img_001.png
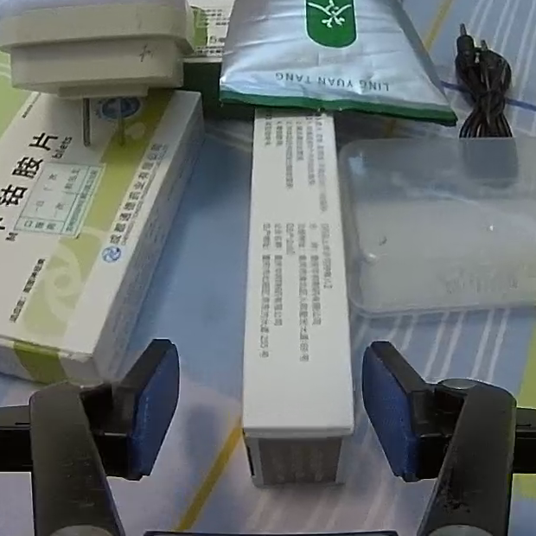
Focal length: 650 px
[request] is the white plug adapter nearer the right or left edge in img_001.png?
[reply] Left
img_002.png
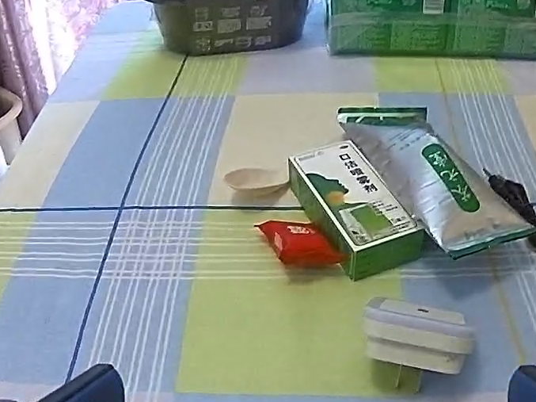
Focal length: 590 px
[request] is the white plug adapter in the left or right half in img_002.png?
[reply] Right
